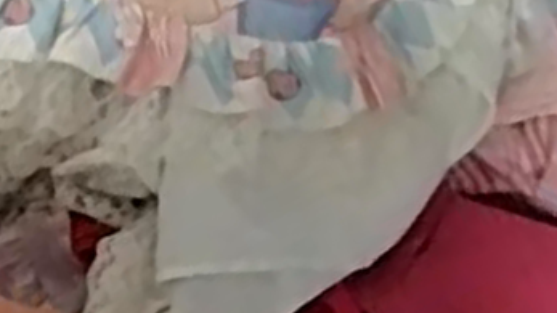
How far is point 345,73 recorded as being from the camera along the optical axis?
2.448ft

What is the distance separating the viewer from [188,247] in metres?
0.69

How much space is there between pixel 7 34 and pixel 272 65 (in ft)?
0.55

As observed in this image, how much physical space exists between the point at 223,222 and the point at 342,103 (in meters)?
0.12

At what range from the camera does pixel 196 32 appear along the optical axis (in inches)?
28.13

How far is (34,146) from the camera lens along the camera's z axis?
73.2 centimetres

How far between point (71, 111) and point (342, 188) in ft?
0.58

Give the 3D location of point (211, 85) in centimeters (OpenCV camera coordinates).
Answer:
(-4.2, -4.4, 71.7)

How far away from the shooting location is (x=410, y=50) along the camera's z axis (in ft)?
2.60

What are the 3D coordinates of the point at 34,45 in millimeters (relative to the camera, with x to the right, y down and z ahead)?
(-150, -68, 706)

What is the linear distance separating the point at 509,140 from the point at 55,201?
345mm

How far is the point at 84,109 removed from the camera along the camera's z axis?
728mm

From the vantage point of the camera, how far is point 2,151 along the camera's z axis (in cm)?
72.8

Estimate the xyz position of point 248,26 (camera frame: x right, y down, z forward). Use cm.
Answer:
(-1.9, -8.1, 72.3)

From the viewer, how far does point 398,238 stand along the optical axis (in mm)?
769

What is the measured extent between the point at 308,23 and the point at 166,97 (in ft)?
0.34

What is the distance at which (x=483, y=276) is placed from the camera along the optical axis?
787 millimetres

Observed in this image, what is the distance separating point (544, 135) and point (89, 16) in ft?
1.19
